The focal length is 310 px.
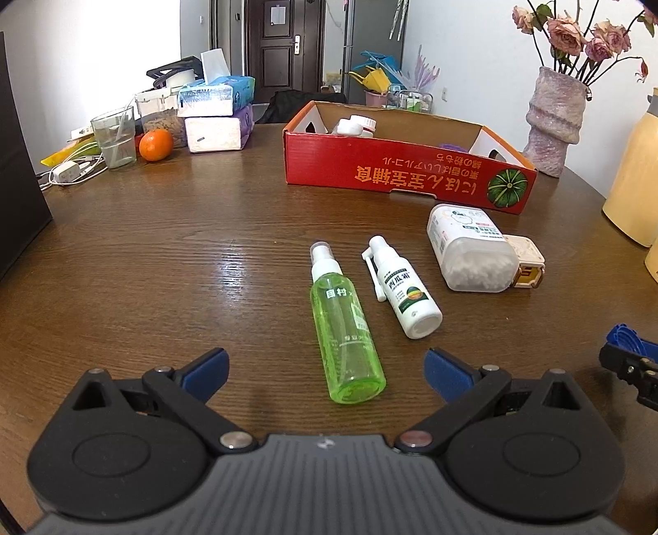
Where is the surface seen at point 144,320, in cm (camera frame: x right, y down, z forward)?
(-14.2, 3.6, 20.7)

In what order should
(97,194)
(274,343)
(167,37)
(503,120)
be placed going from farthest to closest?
(167,37) → (503,120) → (97,194) → (274,343)

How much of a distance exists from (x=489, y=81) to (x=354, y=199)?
1.33 metres

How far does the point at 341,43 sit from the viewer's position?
3.56m

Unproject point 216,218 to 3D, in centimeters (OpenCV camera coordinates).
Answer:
(-12.1, -6.1, 31.6)

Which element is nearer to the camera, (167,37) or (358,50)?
(167,37)

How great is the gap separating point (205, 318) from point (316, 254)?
9.9 centimetres

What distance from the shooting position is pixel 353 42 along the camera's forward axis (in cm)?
231.6

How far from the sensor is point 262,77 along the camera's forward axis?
3.91 meters

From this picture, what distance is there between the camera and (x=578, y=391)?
2.63 inches

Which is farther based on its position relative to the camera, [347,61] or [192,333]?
[347,61]

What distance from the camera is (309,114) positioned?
17.71 inches

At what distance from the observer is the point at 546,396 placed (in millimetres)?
69

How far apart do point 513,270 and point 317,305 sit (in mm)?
169

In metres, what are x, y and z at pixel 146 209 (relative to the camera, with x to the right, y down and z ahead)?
(-0.227, -0.081, 0.331)

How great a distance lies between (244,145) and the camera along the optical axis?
0.49m

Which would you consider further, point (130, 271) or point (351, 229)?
point (351, 229)

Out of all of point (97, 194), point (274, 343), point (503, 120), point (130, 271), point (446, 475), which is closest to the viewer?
point (446, 475)

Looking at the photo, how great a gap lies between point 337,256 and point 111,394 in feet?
0.74

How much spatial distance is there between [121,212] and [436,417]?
16.11 inches

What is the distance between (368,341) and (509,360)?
116 millimetres

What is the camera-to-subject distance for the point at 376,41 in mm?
2301

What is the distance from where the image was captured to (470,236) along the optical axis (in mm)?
233
